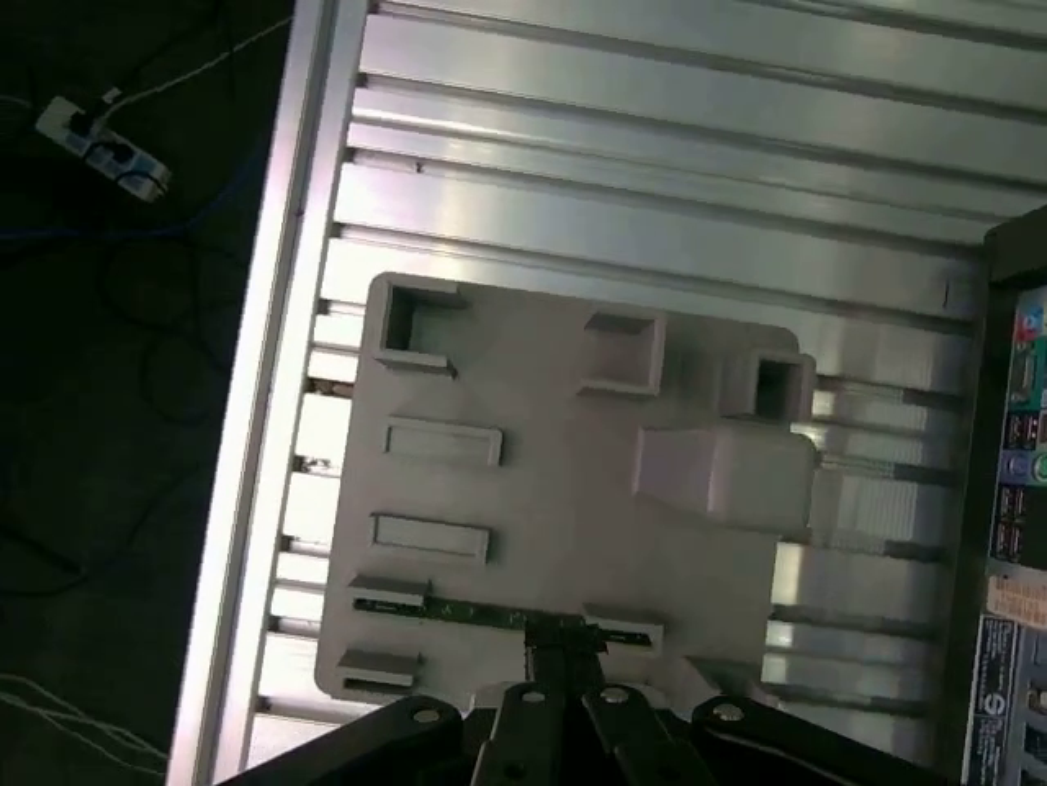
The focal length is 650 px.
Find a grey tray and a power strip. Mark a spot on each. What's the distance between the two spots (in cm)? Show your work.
Grey tray: at (540, 490), depth ≈ 31.8 cm
Power strip: at (105, 140), depth ≈ 111.0 cm
Offset across the image ≈ 88.3 cm
Depth offset = 111.0 - 31.8 = 79.2 cm
Total distance = sqrt(offset across the image^2 + depth offset^2) = sqrt(88.3^2 + 79.2^2) = 118.6 cm
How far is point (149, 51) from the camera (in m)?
1.15
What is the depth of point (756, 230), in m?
0.34
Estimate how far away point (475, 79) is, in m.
0.34
